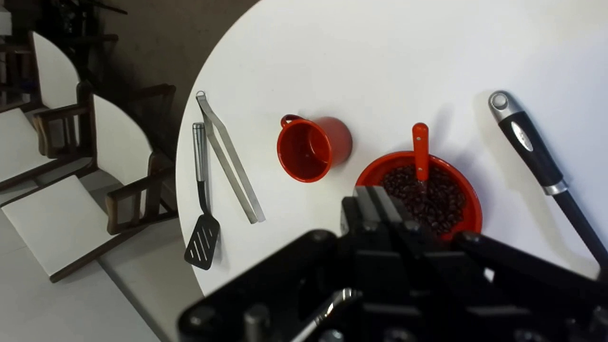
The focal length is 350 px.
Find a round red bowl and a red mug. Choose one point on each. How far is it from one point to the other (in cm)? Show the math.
Round red bowl: at (397, 159), depth: about 48.4 cm
Red mug: at (315, 141), depth: about 57.0 cm
Gap in the image plane: about 11.6 cm
Depth gap = 57.0 - 48.4 = 8.6 cm
Total distance = sqrt(gap in the image plane^2 + depth gap^2) = sqrt(11.6^2 + 8.6^2) = 14.4 cm
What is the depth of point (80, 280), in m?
1.481
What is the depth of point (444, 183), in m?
0.476
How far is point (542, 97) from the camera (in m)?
0.393
